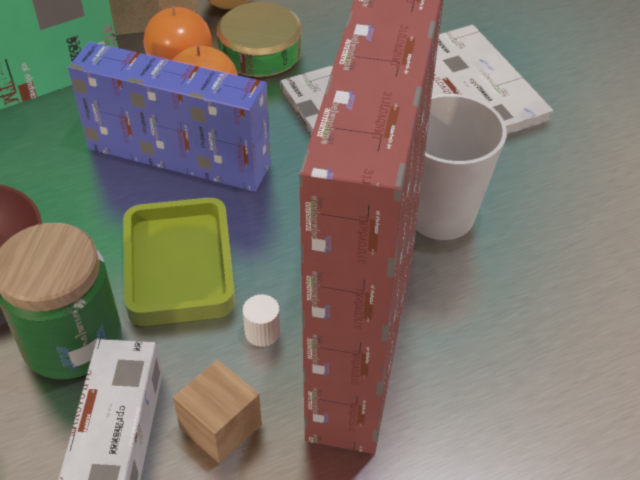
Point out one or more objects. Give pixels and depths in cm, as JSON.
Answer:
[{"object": "cup", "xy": [457, 181], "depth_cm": 72.6}, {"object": "box", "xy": [363, 214], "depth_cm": 47.6}]

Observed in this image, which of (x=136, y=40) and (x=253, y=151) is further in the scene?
(x=136, y=40)

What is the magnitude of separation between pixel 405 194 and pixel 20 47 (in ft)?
1.66

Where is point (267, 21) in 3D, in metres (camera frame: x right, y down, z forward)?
(-0.053, -0.219, 0.936)

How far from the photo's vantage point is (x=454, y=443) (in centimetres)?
66.7

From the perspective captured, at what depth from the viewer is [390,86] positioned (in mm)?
507

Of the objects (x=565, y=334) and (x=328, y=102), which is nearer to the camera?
(x=328, y=102)

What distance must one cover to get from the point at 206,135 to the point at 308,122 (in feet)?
0.39

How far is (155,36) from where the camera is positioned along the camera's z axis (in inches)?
35.19

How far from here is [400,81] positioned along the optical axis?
1.673 ft

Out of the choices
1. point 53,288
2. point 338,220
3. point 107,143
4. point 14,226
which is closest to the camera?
point 338,220

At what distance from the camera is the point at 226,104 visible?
2.496ft

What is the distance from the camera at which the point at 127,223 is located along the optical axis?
2.561 feet

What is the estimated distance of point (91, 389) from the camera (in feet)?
2.12

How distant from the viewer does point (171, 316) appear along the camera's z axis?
2.391 ft

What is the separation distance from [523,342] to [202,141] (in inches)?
12.46

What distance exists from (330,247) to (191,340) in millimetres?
258

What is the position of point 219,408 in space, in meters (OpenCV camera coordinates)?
(-0.069, 0.115, 0.637)
